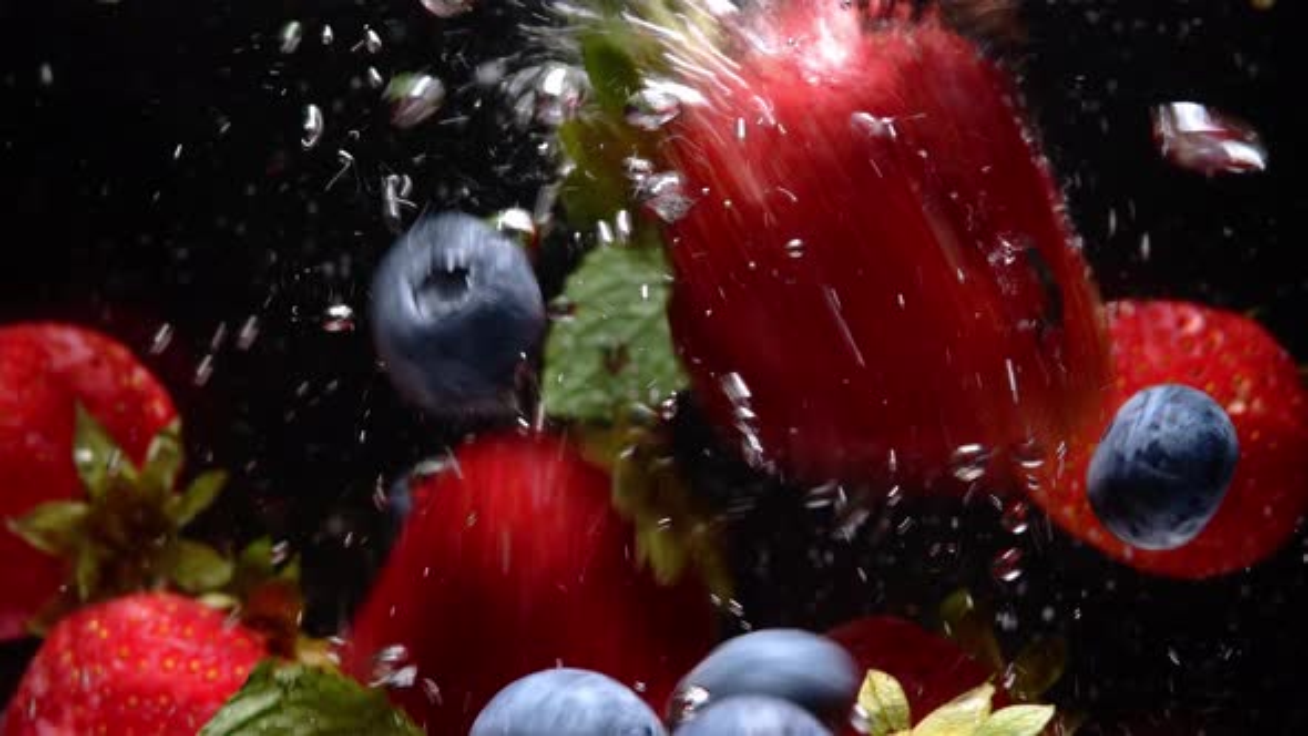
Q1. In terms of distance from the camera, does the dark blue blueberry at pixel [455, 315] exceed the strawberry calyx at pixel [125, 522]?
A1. no

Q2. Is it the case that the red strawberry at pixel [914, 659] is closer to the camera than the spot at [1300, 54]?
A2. yes

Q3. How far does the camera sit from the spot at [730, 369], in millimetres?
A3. roughly 156 mm

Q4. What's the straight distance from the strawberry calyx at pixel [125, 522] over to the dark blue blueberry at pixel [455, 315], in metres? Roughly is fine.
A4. roughly 0.06 m

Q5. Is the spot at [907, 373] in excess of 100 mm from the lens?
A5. yes

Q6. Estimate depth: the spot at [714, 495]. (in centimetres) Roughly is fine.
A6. roughly 17 cm

